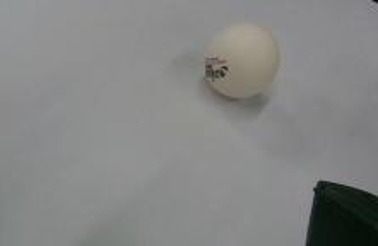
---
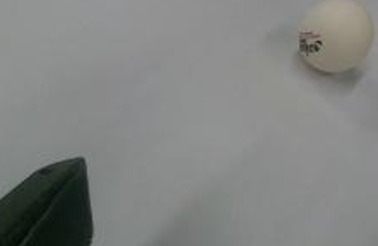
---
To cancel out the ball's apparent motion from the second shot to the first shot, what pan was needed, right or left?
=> Left.
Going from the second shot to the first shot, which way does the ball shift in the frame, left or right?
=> Left.
